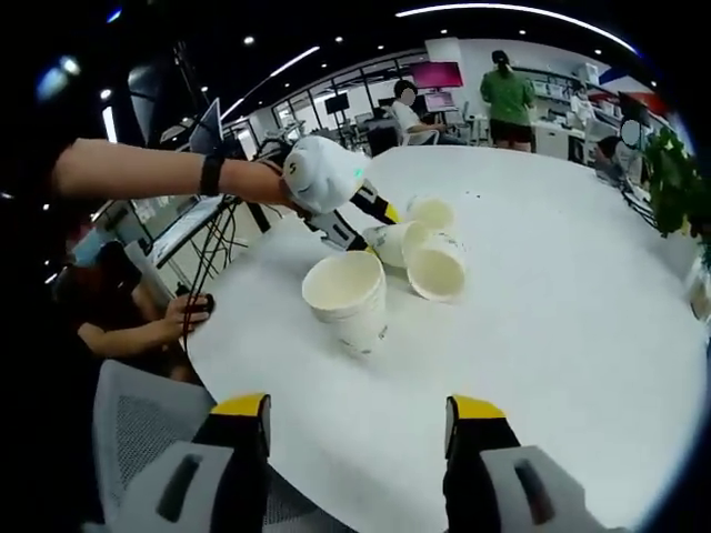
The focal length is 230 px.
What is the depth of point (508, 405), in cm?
16.6
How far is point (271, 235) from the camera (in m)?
0.587
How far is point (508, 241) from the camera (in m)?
0.329
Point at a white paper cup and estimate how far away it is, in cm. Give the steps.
Pixel: (359, 300)
Opposite edges: (307, 303), (384, 303)
Apparent size = 384 − 307 = 77 px
Actual size ≈ 6.6 cm
Depth = focal length × actual size / apparent size = 230 × 6.6 / 77 = 19.7 cm
